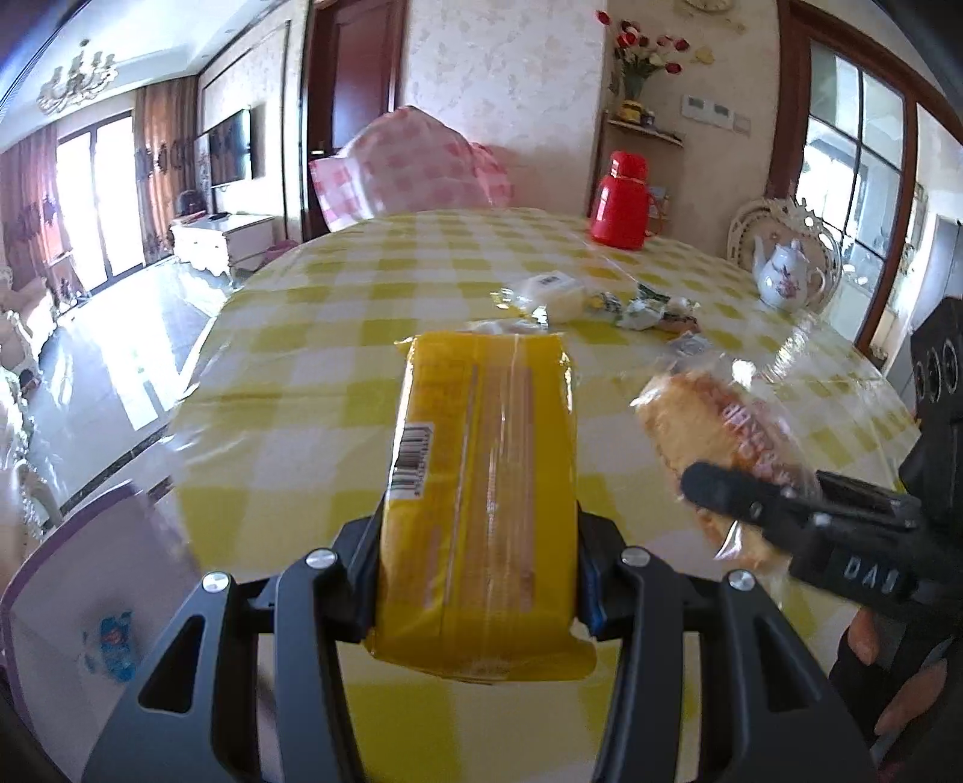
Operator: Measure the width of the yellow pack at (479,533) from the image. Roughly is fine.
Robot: Roughly 5 centimeters.
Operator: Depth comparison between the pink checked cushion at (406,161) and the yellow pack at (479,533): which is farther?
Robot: The pink checked cushion.
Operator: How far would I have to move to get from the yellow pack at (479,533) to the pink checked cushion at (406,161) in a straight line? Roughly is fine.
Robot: Roughly 135 centimeters.
